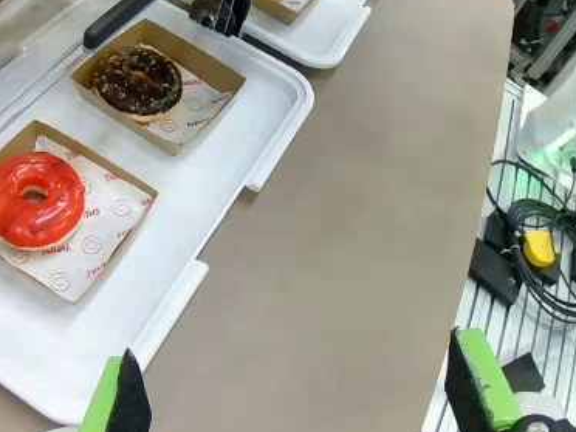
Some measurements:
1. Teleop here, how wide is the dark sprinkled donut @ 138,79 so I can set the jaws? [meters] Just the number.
0.092
